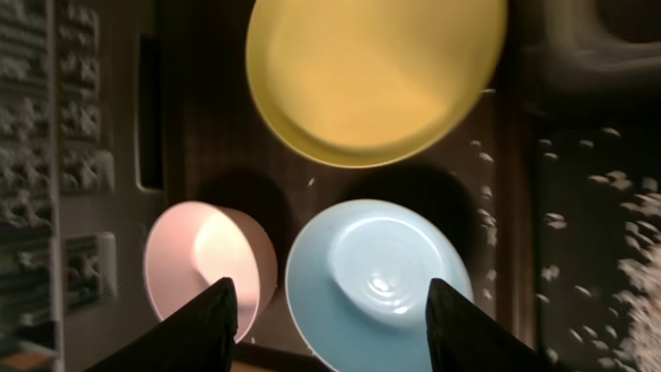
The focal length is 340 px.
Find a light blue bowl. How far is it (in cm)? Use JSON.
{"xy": [370, 253], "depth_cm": 25.2}
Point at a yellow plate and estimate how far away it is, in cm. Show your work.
Pixel: (428, 40)
Endpoints: (249, 83), (486, 83)
Size in the image = 486 - 249 = 237 px
True size ≈ 17.3 cm
Depth = focal length * true size / size in the image = 340 * 17.3 / 237 = 24.8 cm
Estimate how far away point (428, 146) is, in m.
0.216
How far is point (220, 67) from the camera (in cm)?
30.4
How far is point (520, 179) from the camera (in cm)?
21.1
